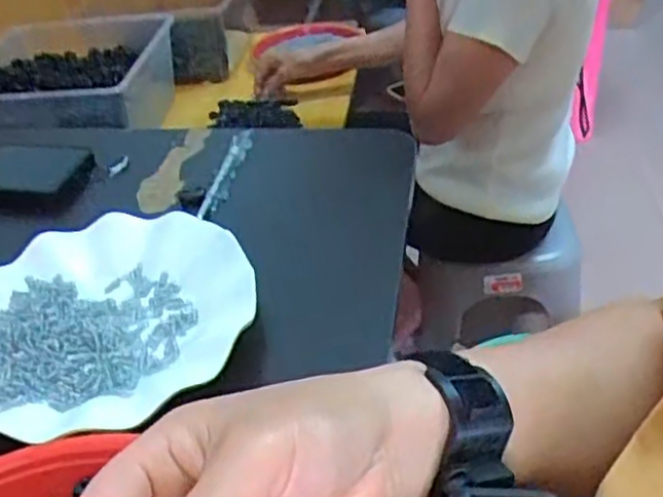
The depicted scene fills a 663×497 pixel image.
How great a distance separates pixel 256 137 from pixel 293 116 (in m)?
0.53

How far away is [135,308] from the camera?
0.43 metres

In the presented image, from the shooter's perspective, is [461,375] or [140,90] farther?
[140,90]

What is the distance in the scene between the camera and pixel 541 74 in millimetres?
850

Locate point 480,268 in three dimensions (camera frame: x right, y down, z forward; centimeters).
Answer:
(23.4, 3.1, 108.5)

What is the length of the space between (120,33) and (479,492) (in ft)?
3.38

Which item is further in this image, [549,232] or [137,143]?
[549,232]

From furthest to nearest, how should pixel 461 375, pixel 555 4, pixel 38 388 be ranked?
1. pixel 555 4
2. pixel 38 388
3. pixel 461 375

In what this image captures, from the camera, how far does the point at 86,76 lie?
40.76 inches

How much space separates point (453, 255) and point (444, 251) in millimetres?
20

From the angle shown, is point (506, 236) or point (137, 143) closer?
point (137, 143)

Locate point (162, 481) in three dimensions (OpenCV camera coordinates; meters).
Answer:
(-0.059, 0.082, 0.242)

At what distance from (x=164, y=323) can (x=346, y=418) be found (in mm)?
201

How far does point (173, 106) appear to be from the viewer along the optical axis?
45.91 inches

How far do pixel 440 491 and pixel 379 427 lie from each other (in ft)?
0.15

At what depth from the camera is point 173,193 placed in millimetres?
545

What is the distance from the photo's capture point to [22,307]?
1.404ft

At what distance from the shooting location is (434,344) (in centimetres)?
110.3

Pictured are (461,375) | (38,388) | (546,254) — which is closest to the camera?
(461,375)

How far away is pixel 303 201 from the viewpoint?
25.38 inches

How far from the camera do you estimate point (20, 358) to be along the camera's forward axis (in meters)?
0.39

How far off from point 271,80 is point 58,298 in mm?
755

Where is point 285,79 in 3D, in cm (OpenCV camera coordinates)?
(-7.7, -28.0, 113.9)
